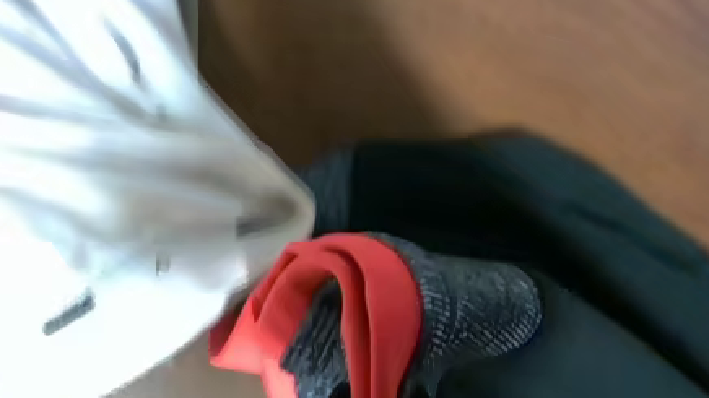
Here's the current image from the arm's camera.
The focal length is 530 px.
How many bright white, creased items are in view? One
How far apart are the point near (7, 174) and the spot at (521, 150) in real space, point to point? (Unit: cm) Roughly 23.9 cm.
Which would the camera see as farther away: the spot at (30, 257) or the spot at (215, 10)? The spot at (215, 10).
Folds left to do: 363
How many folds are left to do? There are 363 folds left to do.
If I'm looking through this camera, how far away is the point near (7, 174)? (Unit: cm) Roughly 12.4 cm.
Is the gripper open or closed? Can't tell from this view
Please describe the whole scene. A blurry close-up shows a bright white, creased item on the left and a dark, fabric-like item on the right, both over a brown surface. At the bottom edge are red gripper parts with grey textured pads.
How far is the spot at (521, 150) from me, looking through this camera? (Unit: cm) Roughly 28.9 cm.
